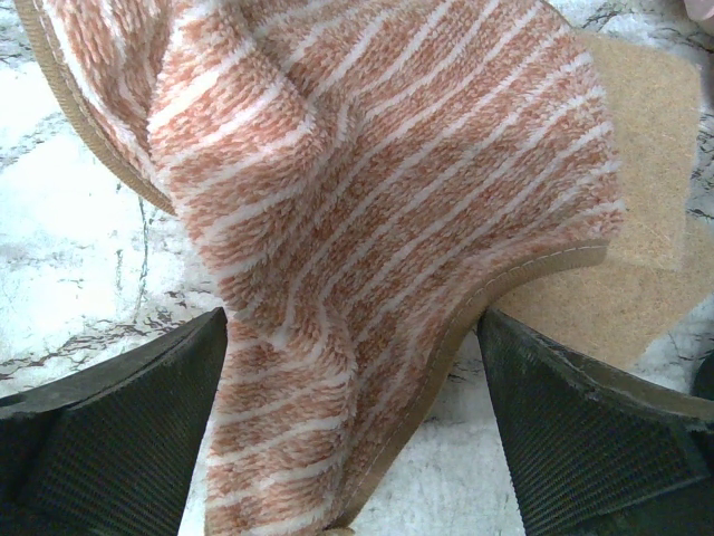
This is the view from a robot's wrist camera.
Taking 29 cm as the threshold, is point (x=523, y=306) beyond it from the camera? Return a boolean.

false

Does point (x=470, y=77) appear deeper in the image than point (x=562, y=490)? Return a boolean.

true

Depth check: is point (x=418, y=433) in front of point (x=102, y=91) from the camera's point of view? Return a boolean.

false

